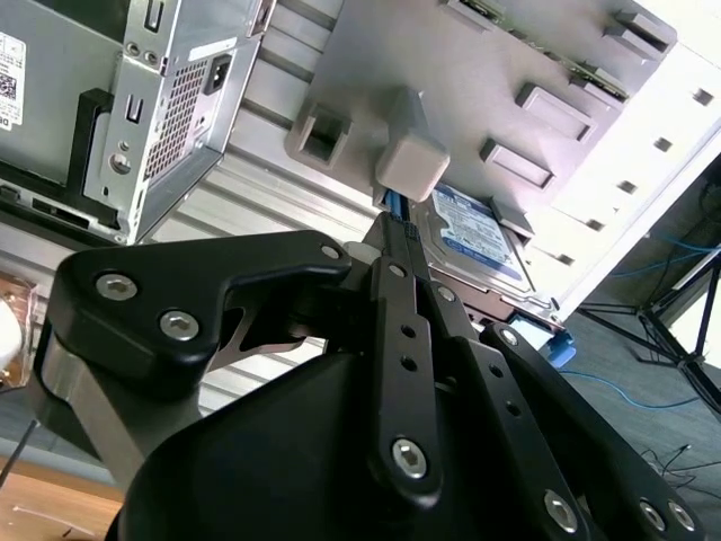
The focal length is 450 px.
- d(the disk at column 479, row 237, the spot at pixel column 571, row 245): 0.150 meters.
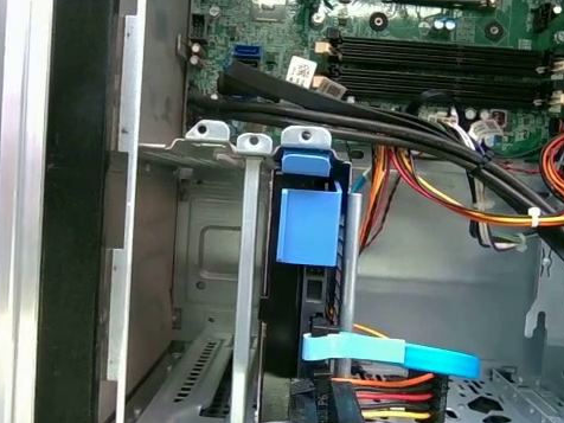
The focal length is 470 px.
- d(the disk at column 307, row 268, the spot at pixel column 453, row 314): 0.194 meters.
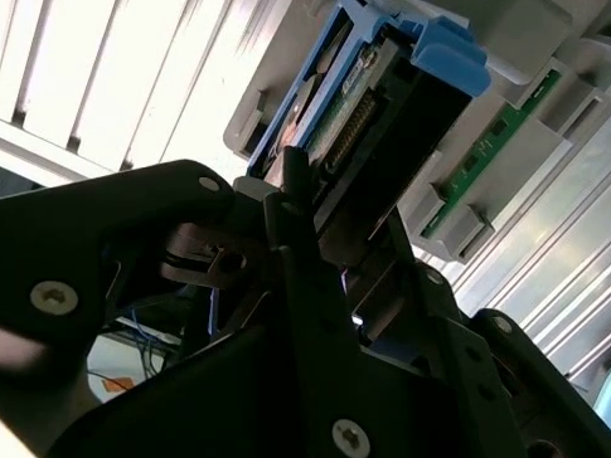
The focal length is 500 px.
- d(the spot at pixel column 444, row 253, the disk at column 379, row 98): 0.290 meters.
